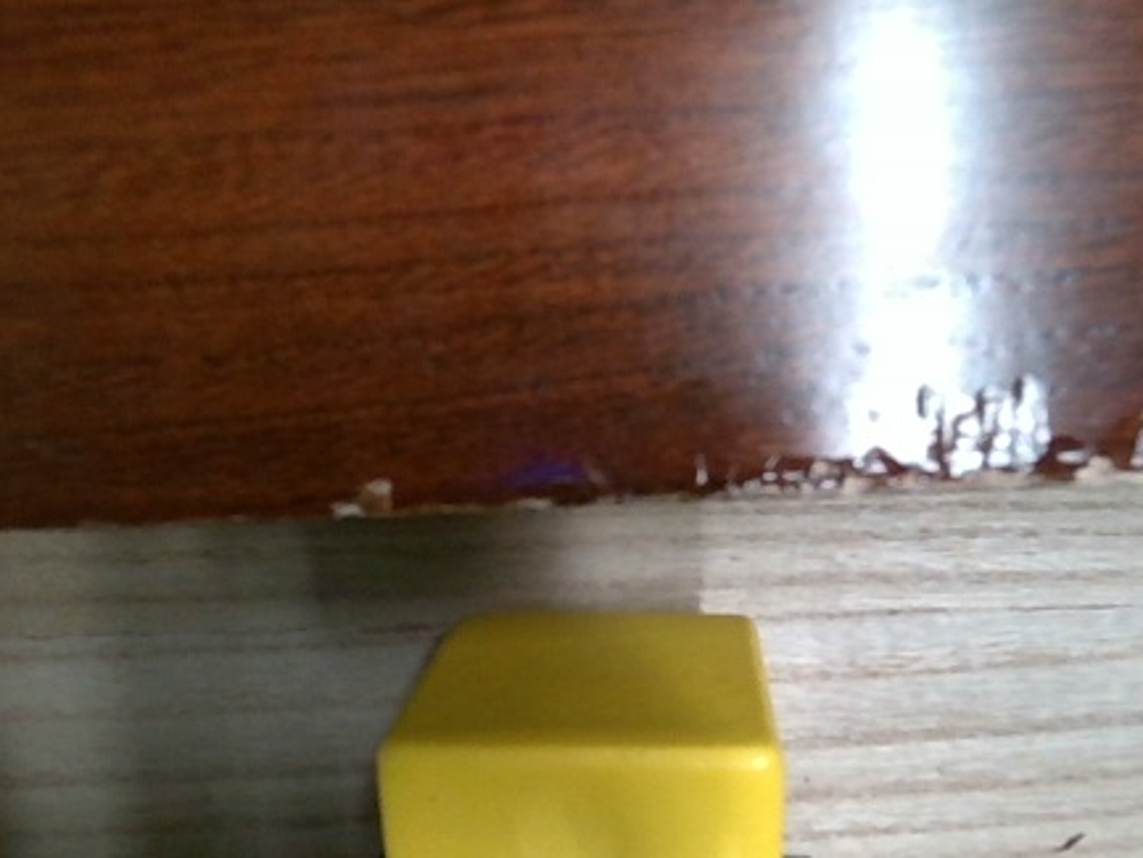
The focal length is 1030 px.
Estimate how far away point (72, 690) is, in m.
0.187
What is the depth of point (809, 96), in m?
0.098
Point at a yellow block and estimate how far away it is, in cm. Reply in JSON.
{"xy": [579, 766], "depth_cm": 12.2}
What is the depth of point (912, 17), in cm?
9.8
